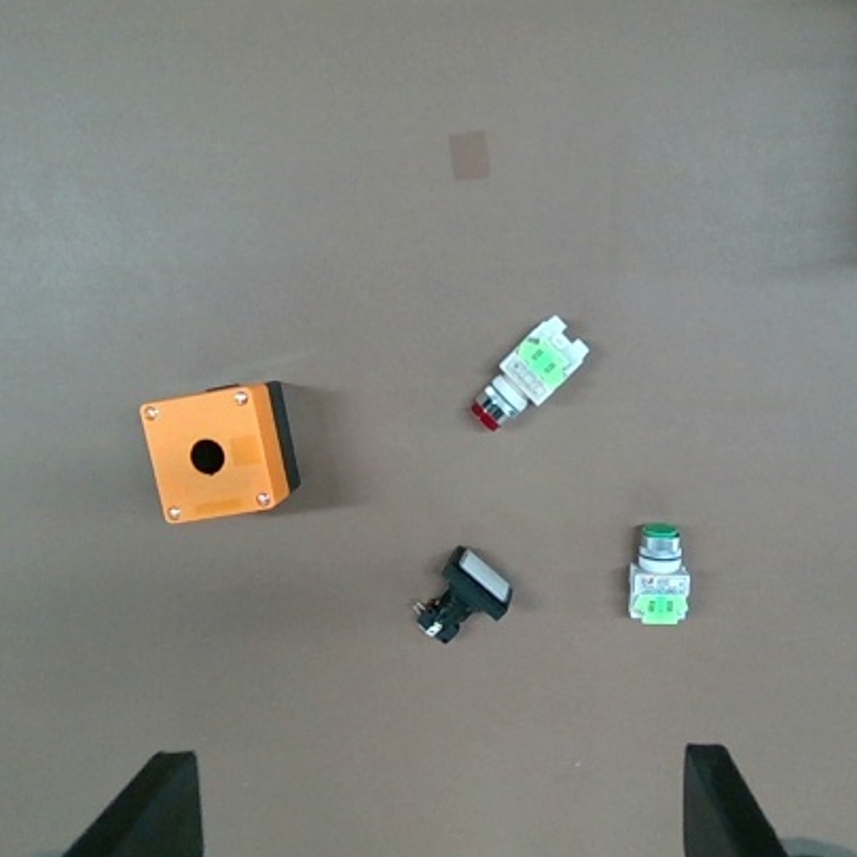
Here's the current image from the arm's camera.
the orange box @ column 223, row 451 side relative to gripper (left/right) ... left
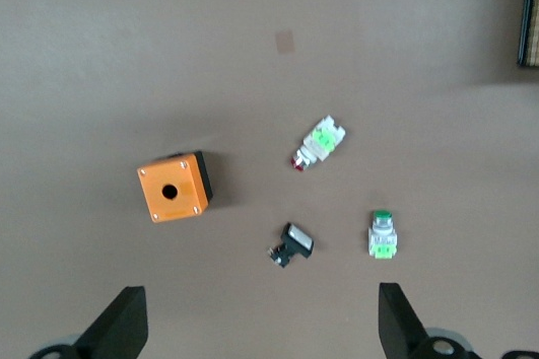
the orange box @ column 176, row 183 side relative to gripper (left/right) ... left
